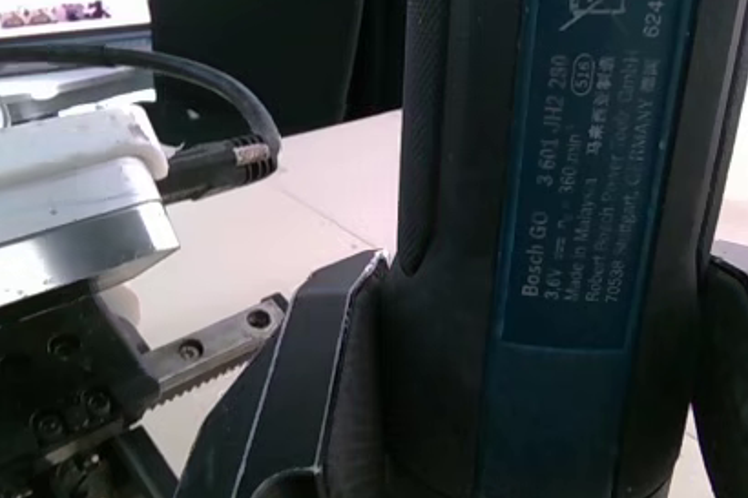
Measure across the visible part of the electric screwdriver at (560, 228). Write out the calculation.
Physical size ≈ 3.3 cm
Edges: (400, 217), (711, 240)
Apparent size = sqrt((711 - 400)^2 + (240 - 217)^2) = 312 px
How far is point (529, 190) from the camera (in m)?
0.07
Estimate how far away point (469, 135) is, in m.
0.07
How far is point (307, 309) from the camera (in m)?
0.08
